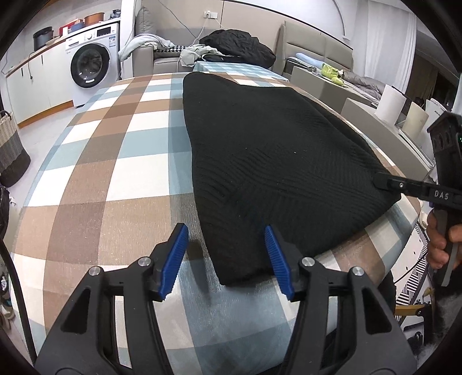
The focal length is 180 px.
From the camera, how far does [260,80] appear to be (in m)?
0.60

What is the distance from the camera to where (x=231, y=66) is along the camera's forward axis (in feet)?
4.33

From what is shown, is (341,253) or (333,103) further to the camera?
(333,103)

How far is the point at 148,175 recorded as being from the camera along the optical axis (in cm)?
19.4

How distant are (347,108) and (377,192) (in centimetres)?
48.8

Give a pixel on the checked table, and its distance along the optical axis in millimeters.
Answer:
[87, 179], 177 millimeters

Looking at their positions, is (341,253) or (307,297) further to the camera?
(341,253)

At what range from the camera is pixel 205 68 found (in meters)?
1.20

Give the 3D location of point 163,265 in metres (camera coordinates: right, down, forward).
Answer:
(-0.030, 0.040, 0.077)

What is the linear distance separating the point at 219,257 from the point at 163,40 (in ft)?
7.53

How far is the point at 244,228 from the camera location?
0.476 ft

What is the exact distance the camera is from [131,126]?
0.882 ft

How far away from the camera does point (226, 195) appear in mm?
162

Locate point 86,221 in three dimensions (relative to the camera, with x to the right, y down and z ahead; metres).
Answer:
(-0.142, 0.040, 0.139)

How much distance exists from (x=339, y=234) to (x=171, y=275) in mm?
161

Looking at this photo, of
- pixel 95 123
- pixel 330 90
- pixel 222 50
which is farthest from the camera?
pixel 222 50

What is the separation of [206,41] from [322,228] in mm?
2227

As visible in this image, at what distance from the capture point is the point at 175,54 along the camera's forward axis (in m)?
1.58

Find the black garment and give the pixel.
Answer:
[275,161]
